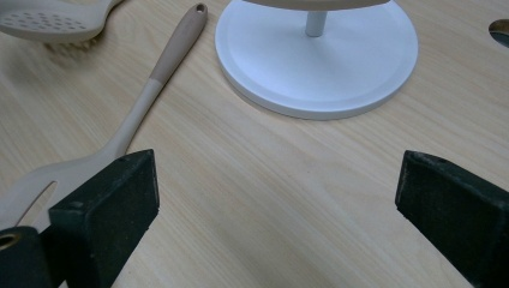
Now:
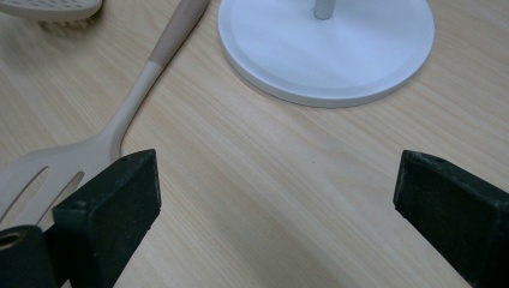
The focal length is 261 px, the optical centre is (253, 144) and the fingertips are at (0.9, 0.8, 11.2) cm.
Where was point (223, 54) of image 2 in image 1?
[221, 71]
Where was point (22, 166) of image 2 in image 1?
[30, 181]
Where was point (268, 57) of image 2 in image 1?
[263, 73]
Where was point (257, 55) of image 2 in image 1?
[253, 72]
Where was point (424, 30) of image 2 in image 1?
[408, 45]
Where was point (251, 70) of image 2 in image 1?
[247, 85]
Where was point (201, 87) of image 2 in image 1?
[199, 102]
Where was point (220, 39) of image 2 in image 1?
[217, 56]
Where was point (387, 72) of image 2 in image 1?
[375, 85]
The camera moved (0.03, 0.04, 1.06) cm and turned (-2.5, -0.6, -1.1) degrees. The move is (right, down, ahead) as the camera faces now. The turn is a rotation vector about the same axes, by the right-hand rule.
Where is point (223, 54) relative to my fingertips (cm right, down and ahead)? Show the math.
Match in image 1: (221, 71)
Lens distortion: small
Without the rotation = (221, 71) rotated by (2.5, 0.6, 1.1) degrees = (225, 58)
Disparity in y = 58 − 54 = 4 px, too small to triangulate
Estimated depth ≈ 25.5 cm
Right of the camera = (x − centre x) × depth / focal length = (223 − 253) × 25.5 / 261 = -2.9 cm
Down from the camera = (y − centre y) × depth / focal length = (54 − 144) × 25.5 / 261 = -8.8 cm
From the fingertips = (right, down, depth) − fingertips = (-2.9, -8.8, 25.5) − (0.9, 0.8, 11.2) = (-3.8, -9.6, 14.3) cm
Between the fingers? no
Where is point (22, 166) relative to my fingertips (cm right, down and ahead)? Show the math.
Match in image 1: (30, 181)
Lens distortion: small, but the shift is too small to rely on once the turn is undone
Estimated depth ≈ 17.0 cm
Right of the camera ≈ -15.2 cm
Down from the camera ≈ 1.4 cm
From the fingertips = (right, down, depth) − fingertips = (-15.2, 1.4, 17.0) − (0.9, 0.8, 11.2) = (-16.1, 0.6, 5.8) cm
Between the fingers? no
